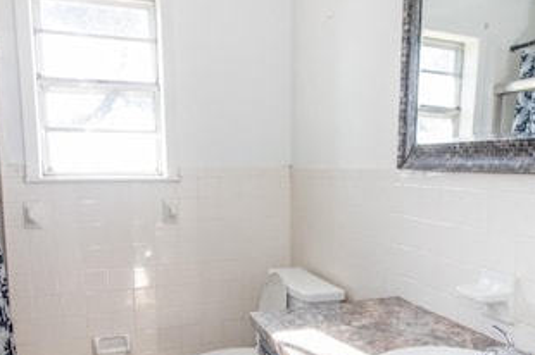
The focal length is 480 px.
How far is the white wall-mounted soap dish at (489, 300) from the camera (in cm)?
131.0
